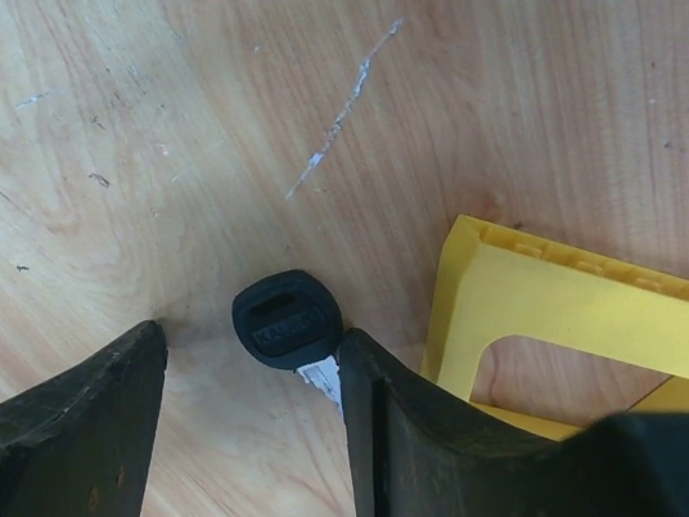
What depth does the camera see the point at [408, 79] at? -> 0.119 m
What depth does the camera see the point at [582, 378] at? -> 0.166 m
What depth does the camera see the point at [518, 27] at? -> 0.116 m
